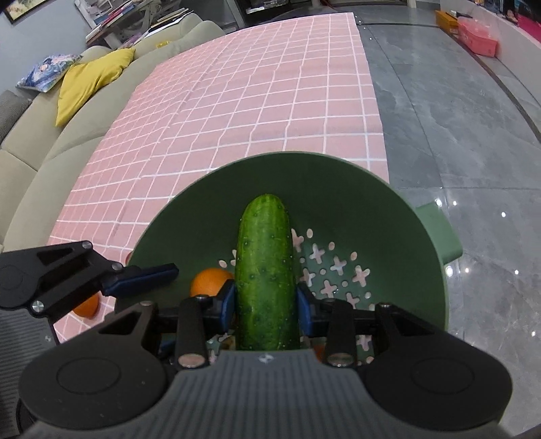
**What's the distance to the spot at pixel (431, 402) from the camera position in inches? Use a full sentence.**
The spot at pixel (431, 402) sits 1.5 in from the camera.

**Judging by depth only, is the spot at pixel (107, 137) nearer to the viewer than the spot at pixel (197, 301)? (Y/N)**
N

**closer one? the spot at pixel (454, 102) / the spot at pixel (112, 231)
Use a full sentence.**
Of the spot at pixel (454, 102) and the spot at pixel (112, 231), nearest the camera position is the spot at pixel (112, 231).

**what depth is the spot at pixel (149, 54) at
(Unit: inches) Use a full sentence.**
Looking through the camera, the spot at pixel (149, 54) is about 34.8 in away.

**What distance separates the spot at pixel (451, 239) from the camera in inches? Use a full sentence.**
Relative to the camera, the spot at pixel (451, 239) sits at a depth of 4.0 in.

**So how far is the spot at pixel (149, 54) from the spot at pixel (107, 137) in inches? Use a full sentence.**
The real-world distance between the spot at pixel (149, 54) and the spot at pixel (107, 137) is approximately 27.6 in.

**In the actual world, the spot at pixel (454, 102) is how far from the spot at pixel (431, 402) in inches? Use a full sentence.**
A string stretched from the spot at pixel (454, 102) to the spot at pixel (431, 402) would measure 45.8 in.

